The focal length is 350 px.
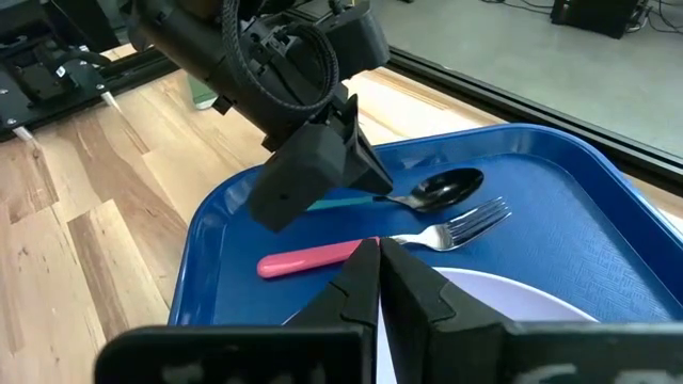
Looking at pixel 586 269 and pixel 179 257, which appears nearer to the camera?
pixel 586 269

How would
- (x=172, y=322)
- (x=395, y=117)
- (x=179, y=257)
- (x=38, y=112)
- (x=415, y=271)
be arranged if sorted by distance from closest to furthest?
(x=415, y=271) < (x=172, y=322) < (x=179, y=257) < (x=395, y=117) < (x=38, y=112)

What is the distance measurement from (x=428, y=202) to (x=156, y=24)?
23.5 cm

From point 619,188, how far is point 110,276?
0.41m

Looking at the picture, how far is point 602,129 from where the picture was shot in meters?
0.34

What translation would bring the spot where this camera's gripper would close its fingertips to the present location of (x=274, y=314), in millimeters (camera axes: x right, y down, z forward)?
(-63, 68, 138)

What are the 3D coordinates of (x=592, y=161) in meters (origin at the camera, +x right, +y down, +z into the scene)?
(0.204, -0.026, 0.287)

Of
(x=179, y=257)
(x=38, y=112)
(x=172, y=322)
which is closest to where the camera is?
(x=172, y=322)

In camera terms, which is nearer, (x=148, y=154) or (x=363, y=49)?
(x=363, y=49)

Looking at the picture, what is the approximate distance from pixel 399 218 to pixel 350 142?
0.308 feet

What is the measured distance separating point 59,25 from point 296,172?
85.2 centimetres

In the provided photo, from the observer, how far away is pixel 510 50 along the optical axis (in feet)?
7.17

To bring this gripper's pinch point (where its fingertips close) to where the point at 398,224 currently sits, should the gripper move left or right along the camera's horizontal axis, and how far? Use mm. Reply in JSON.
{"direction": "right", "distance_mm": 31}

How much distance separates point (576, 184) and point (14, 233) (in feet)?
1.72

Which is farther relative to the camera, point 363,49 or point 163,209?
point 163,209

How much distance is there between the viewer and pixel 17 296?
28.1 cm

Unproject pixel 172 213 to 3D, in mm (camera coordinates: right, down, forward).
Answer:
(-167, 20, 327)

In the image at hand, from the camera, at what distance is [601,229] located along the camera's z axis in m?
0.27

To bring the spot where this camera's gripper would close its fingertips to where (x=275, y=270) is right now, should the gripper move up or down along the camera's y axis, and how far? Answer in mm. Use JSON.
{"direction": "down", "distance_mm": 40}

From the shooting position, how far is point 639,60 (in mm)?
1973

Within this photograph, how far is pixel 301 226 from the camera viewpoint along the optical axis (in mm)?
299

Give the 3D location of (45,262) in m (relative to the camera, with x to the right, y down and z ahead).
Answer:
(-0.267, 0.062, 0.302)

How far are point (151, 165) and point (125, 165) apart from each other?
0.03 m

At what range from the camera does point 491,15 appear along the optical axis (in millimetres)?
2570

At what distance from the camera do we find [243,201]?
32.0 cm

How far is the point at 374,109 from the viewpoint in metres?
0.41

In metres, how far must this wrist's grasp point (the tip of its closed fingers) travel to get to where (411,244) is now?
0.17
